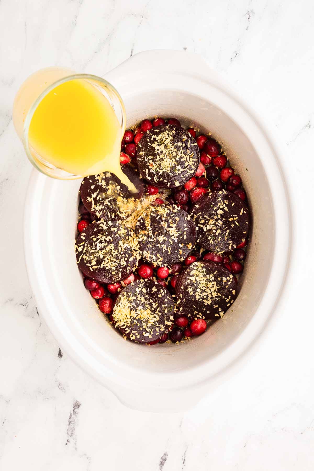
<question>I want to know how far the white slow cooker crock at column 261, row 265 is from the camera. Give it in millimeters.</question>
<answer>about 462 millimeters</answer>
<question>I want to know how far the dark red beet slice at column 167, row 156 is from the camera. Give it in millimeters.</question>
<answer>about 485 millimeters</answer>
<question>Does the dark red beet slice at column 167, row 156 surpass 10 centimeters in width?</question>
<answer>no</answer>
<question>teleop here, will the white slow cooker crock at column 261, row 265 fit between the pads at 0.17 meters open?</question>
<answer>no</answer>
